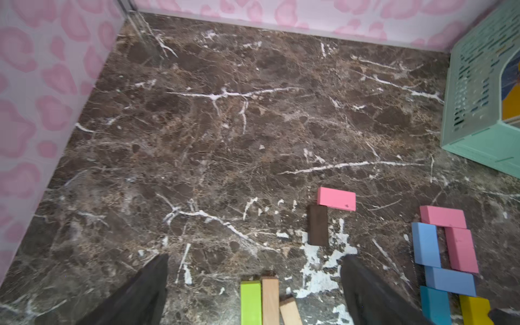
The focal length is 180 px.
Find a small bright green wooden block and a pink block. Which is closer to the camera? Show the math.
Small bright green wooden block: at (250, 287), depth ≈ 27.0 cm
Pink block: at (336, 199), depth ≈ 30.8 cm
Compare the depths: 27.0 < 30.8
Closer: small bright green wooden block
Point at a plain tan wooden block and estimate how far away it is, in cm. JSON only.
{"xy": [289, 312], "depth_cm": 26.1}
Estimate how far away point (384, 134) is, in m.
0.363
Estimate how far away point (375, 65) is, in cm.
41.5
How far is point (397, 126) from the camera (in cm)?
36.9
